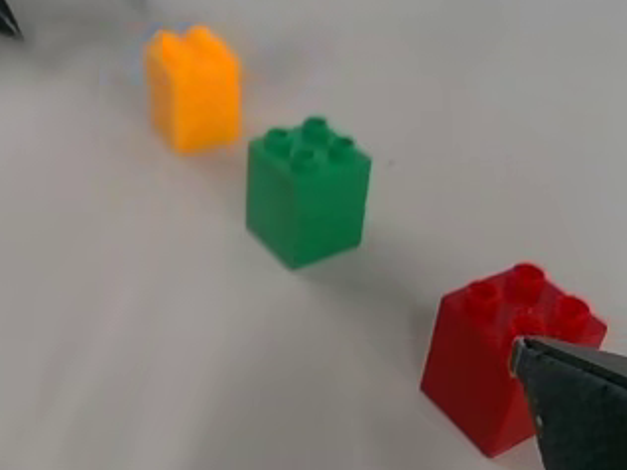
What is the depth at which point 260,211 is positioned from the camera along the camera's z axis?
11.13 inches

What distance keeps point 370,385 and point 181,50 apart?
0.170 metres

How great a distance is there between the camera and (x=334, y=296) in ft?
0.895

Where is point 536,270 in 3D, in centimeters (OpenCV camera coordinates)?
(5.9, 1.0, 21.9)

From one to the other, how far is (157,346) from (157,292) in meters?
0.025

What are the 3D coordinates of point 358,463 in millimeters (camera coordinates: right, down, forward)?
(12, 64, 219)

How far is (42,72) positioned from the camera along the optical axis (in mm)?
381

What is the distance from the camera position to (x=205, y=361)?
0.242m

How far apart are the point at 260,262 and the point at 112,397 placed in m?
0.079

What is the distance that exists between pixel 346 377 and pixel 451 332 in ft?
0.137

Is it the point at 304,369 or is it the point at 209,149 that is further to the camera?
the point at 209,149

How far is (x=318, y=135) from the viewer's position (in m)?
0.277

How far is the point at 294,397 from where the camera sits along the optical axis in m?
0.235

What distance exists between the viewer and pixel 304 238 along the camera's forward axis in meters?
0.273

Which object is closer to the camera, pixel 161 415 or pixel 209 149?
pixel 161 415

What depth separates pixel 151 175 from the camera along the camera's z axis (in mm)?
320

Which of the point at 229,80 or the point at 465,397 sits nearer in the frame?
the point at 465,397

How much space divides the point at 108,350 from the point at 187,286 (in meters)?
0.039

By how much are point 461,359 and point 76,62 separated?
0.264 m

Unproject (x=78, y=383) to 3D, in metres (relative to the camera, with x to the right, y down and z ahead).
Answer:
(-0.072, 0.045, 0.230)

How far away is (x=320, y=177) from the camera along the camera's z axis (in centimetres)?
26.1
